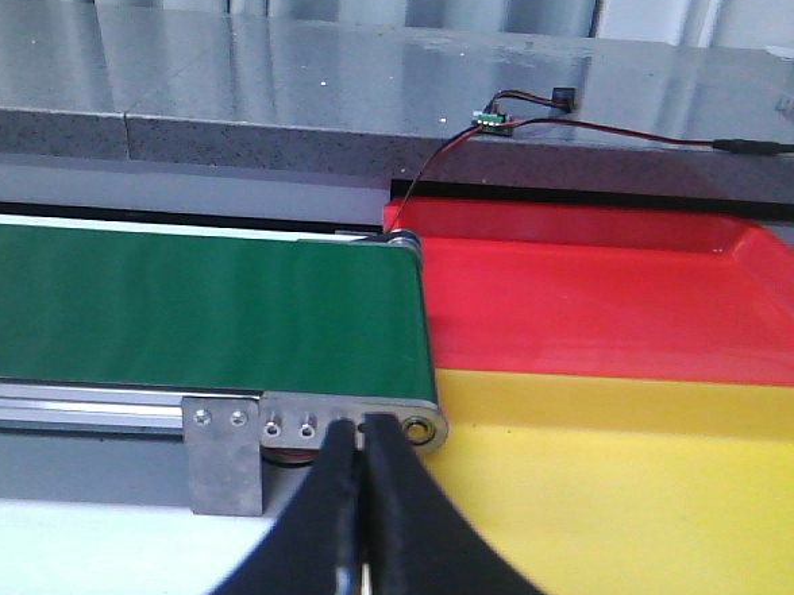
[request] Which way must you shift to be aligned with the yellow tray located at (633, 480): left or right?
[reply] Right.
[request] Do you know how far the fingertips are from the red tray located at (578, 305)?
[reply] 41.5 centimeters.
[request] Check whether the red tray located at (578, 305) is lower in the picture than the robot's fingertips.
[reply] No.
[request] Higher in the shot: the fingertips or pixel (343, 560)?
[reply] The fingertips.
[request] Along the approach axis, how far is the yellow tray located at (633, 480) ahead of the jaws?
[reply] 19.1 centimeters.
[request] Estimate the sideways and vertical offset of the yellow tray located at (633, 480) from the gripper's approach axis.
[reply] 13.8 centimeters to the right, then 14.3 centimeters down.
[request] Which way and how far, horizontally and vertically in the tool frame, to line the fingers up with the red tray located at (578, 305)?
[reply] 16.0 centimeters to the right, then 11.6 centimeters down.
